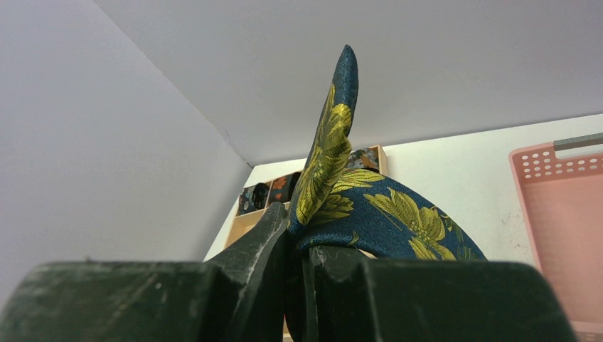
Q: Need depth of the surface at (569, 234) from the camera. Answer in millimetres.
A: about 468 millimetres
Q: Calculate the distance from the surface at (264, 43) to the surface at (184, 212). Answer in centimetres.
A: about 54.4 centimetres
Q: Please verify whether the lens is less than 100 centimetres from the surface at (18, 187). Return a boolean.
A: true
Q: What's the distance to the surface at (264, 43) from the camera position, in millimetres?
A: about 715 millimetres
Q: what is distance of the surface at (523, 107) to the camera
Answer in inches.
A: about 24.6 inches
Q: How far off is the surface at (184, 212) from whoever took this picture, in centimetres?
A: about 93.3 centimetres
